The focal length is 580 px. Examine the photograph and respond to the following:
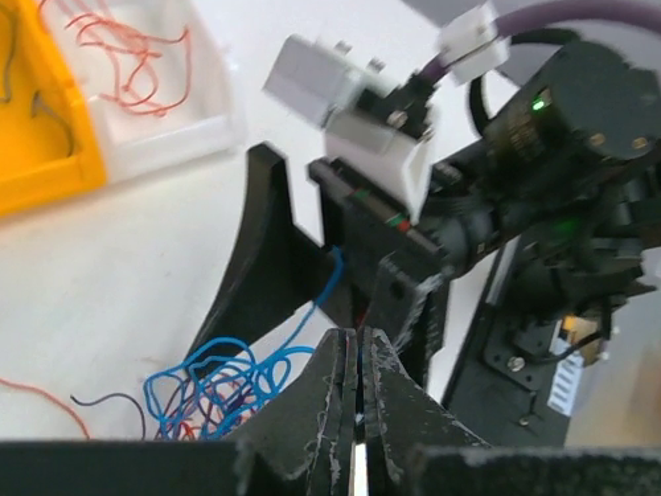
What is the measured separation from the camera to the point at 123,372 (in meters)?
0.43

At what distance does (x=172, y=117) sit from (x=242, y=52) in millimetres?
105

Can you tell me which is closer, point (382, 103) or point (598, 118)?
point (382, 103)

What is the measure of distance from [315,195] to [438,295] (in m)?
0.33

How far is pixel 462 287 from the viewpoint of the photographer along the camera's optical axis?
0.56 metres

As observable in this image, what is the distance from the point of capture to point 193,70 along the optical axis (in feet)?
1.67

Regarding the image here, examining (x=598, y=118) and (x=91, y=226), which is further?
(x=91, y=226)

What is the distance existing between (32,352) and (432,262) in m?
0.33

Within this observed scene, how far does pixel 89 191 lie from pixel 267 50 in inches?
8.84

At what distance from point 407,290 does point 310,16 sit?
47.8 centimetres

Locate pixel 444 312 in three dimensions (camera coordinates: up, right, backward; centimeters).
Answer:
(-2.6, 4.7, -23.2)

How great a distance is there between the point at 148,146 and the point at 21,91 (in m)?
0.12

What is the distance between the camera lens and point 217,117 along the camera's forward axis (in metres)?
0.49

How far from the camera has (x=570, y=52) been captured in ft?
0.79

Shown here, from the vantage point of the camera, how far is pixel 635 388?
0.58m

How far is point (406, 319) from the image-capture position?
217 mm

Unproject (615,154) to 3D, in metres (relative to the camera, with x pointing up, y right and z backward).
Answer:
(0.040, 0.120, -0.236)

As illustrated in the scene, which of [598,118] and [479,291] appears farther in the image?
[479,291]

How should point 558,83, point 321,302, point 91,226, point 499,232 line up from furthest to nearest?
1. point 91,226
2. point 321,302
3. point 499,232
4. point 558,83

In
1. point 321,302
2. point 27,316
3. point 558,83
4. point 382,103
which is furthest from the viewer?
point 27,316

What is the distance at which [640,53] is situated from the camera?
2.174 feet

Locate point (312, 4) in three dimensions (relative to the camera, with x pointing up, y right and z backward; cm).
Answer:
(25.7, -1.8, -61.7)

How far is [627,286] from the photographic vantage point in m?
0.45
